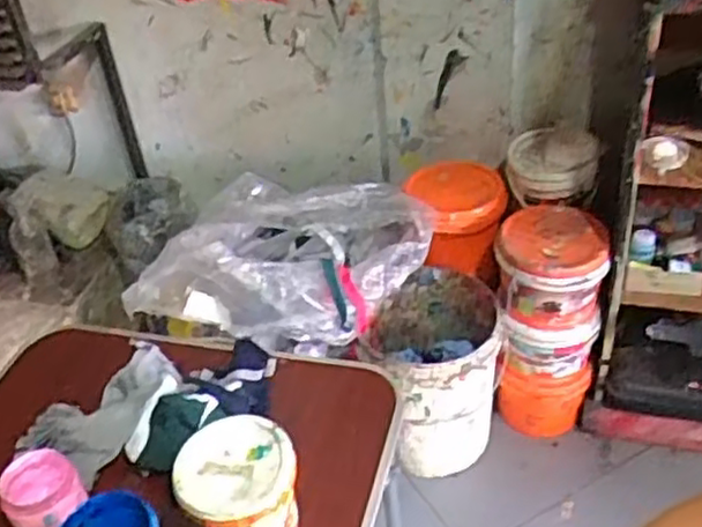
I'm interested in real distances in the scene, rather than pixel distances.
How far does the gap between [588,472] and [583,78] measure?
34.18 inches

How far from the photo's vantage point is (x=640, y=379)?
5.546 feet

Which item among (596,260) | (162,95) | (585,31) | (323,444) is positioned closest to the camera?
(323,444)

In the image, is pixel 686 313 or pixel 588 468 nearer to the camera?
pixel 686 313

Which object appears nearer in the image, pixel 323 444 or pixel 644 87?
pixel 323 444

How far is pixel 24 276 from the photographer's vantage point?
2.240 metres

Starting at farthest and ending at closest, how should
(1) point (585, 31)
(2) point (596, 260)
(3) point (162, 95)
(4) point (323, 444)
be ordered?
(3) point (162, 95) > (1) point (585, 31) > (2) point (596, 260) > (4) point (323, 444)

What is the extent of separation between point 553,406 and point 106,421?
1083 mm

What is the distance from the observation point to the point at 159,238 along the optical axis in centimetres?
208.3

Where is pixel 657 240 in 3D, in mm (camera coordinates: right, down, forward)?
(611, -45, 1603)

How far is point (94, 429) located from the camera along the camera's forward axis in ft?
3.277

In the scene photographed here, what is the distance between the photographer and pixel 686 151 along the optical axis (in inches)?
55.82

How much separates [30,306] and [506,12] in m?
1.444

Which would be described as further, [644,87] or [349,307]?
[349,307]

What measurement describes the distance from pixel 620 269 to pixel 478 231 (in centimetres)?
30.0

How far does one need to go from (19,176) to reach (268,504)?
204.8 cm

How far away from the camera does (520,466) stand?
70.59 inches

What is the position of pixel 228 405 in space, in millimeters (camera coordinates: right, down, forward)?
(-157, 180, 1017)

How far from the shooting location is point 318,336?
1591mm

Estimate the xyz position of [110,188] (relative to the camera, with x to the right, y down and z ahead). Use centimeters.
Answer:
(-68.2, -21.1, 225.9)

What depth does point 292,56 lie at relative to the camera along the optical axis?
6.204 feet

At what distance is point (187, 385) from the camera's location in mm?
1026

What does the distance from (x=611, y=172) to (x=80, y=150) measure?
141.2 cm
